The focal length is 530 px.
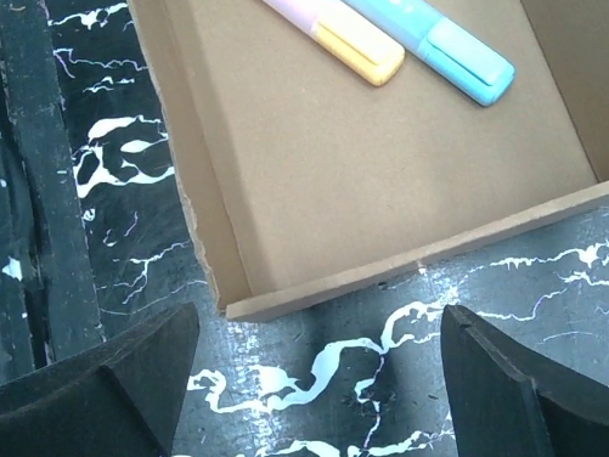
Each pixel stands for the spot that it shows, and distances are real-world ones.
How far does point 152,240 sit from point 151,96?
0.252 feet

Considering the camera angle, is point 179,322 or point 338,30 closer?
point 179,322

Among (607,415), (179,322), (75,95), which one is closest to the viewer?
(607,415)

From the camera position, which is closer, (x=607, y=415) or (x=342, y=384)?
(x=607, y=415)

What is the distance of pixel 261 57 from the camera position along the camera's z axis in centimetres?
28.1

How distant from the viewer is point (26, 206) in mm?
290

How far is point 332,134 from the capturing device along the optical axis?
0.885 feet

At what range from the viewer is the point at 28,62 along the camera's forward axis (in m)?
0.304

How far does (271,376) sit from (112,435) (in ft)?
0.540

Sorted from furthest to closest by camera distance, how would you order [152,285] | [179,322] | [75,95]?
[75,95] → [152,285] → [179,322]

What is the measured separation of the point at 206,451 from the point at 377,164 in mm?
163

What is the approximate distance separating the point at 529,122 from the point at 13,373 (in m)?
0.290

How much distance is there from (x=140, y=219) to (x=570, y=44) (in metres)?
0.224

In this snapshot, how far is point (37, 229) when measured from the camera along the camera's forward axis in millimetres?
287

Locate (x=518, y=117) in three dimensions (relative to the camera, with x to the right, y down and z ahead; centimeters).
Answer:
(10.8, -5.6, 26.0)

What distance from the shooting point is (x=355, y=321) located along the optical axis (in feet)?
0.836

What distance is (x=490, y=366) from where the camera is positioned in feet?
0.321

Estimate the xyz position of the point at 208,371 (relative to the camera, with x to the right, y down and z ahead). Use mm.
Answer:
(-47, 70, 259)

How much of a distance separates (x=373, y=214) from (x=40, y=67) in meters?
0.200

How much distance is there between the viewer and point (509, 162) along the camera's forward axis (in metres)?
0.257

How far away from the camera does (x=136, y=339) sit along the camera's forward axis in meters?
0.115

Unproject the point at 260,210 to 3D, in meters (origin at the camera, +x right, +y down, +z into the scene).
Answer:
(-0.021, -0.009, 0.267)

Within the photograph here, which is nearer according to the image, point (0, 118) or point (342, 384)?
point (342, 384)
